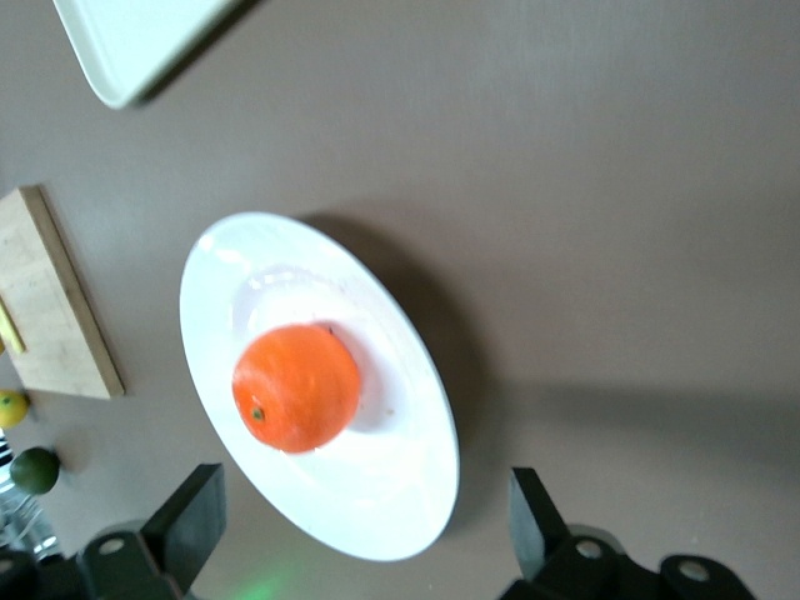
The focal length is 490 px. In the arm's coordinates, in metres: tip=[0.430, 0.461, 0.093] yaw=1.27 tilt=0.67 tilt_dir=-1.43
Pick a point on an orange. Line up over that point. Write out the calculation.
Orange: pixel (295, 378)
Where the gripper would land: (491, 364)
Offset right in the picture ≈ -0.085 m
Offset up in the picture ≈ -0.011 m
Picture right, in the arm's axes = (cos(yaw), sin(yaw)) = (cos(1.27), sin(1.27)) = (0.296, 0.955)
Picture up, in the arm's axes = (-sin(yaw), cos(yaw)) = (-0.955, 0.296)
Move = offset right × picture right + offset up × picture up = -0.085 × (0.296, 0.955) + (-0.011) × (-0.955, 0.296) = (-0.015, -0.084) m
Target = tip + move = (0.430, 0.461) + (-0.015, -0.084) = (0.415, 0.377) m
Length of the move = √((-0.015)² + (-0.084)²) = 0.085 m
Already lined up (within 0.02 m)? 0.085 ≥ 0.02, so no
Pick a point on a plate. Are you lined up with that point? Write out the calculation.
Plate: pixel (373, 493)
Where the gripper would land: (491, 364)
Offset right in the picture ≈ -0.064 m
Offset up in the picture ≈ -0.103 m
Picture right, in the arm's axes = (cos(yaw), sin(yaw)) = (cos(1.27), sin(1.27)) = (0.296, 0.955)
Picture up, in the arm's axes = (-sin(yaw), cos(yaw)) = (-0.955, 0.296)
Move = offset right × picture right + offset up × picture up = -0.064 × (0.296, 0.955) + (-0.103) × (-0.955, 0.296) = (0.079, -0.092) m
Target = tip + move = (0.430, 0.461) + (0.079, -0.092) = (0.509, 0.369) m
Length of the move = √(0.079² + (-0.092)²) = 0.121 m
Lined up (within 0.02 m)? 0.121 ≥ 0.02, so no
